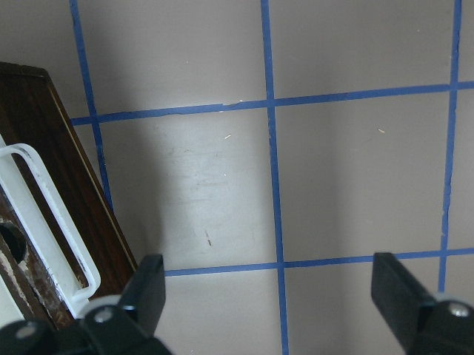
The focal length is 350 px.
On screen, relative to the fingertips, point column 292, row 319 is lower.
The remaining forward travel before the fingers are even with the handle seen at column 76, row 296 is 15.3cm.
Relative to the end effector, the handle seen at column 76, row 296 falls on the left.
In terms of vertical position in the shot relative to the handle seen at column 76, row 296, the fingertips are further up.
